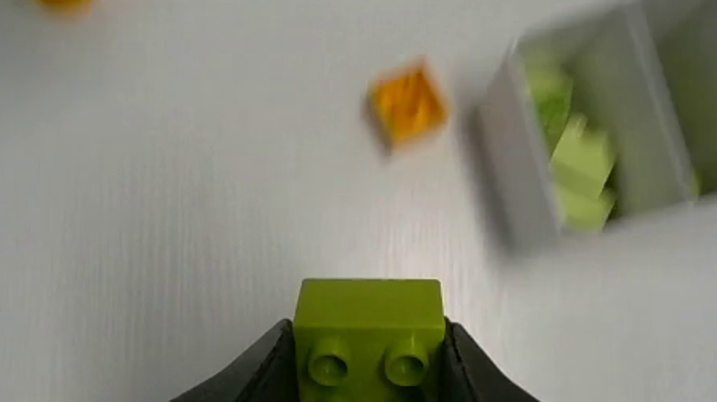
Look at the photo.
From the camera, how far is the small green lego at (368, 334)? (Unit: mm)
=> About 129 mm
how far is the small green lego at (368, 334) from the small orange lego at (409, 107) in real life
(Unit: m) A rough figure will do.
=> About 0.21 m
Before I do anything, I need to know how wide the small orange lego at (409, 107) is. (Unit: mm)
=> About 33 mm
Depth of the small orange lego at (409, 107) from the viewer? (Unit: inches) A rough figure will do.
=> About 12 in
